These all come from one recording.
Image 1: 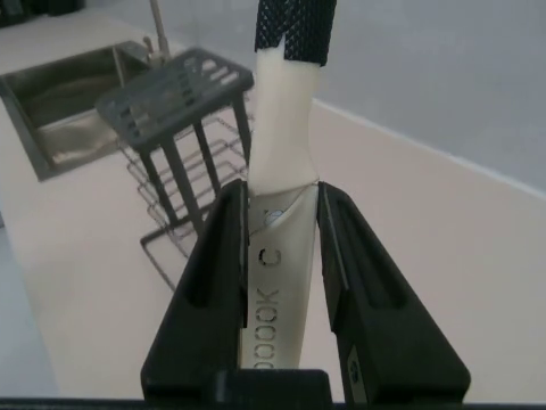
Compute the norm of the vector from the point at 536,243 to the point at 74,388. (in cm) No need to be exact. 50 cm.
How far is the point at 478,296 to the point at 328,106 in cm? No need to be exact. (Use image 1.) 43 cm.
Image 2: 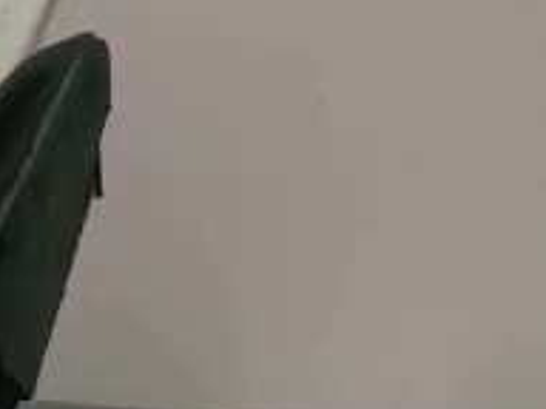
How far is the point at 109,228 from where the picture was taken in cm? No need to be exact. 34 cm.
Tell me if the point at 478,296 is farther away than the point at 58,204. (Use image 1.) Nope.
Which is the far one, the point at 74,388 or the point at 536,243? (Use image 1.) The point at 536,243.
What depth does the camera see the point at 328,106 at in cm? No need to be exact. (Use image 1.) 70 cm.
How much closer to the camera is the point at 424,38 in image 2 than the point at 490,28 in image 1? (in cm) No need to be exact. 7 cm.
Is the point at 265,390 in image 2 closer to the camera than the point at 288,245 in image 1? Nope.
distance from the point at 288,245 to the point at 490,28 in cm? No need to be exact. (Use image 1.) 46 cm.
